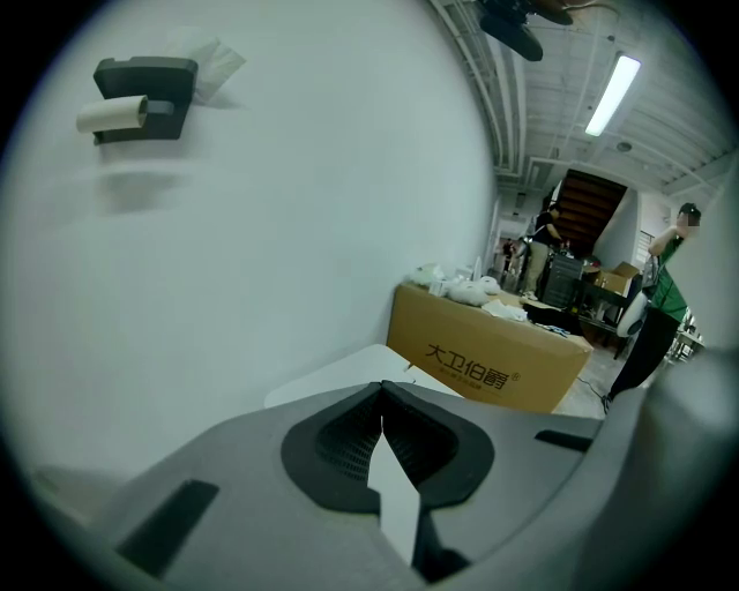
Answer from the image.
The lid @ [348, 375] sits 434 mm from the camera.
The surface at [425, 164] has a depth from the camera of 692 mm.
In terms of distance to the camera, between the surface at [452, 406] and the surface at [392, 236] the larger belongs to the surface at [392, 236].
The surface at [322, 283] has a depth from the camera of 481 mm.
Out of the surface at [452, 312] and the surface at [283, 291], closest to the camera is the surface at [283, 291].
The range from the camera to the surface at [275, 296] is 383 mm.
